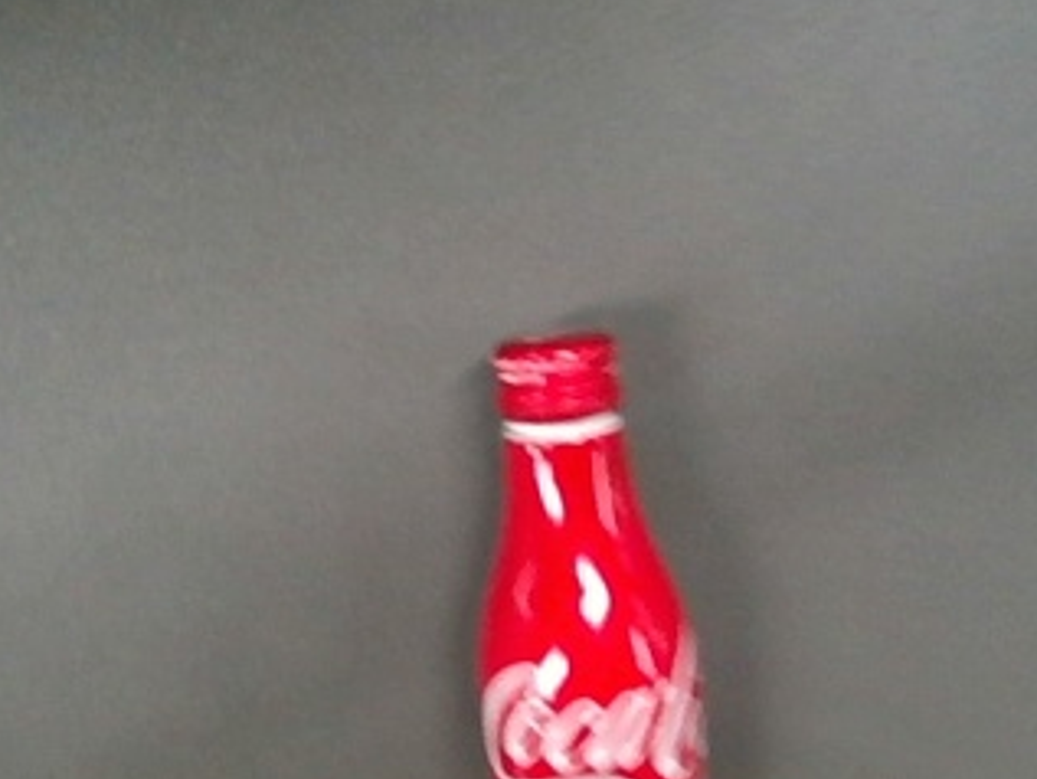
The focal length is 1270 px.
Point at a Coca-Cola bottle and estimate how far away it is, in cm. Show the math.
Pixel: (593, 734)
Edge pixels: (482, 725), (701, 709)
Size in the image = √((701 - 482)² + (725 - 709)²) = 220 px
Actual size ≈ 5.0 cm
Distance from the camera = focal length × actual size / size in the image = 1270 × 5.0 / 220 = 28.9 cm
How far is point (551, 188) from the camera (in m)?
0.300
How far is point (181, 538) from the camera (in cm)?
31.6
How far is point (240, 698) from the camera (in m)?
0.327
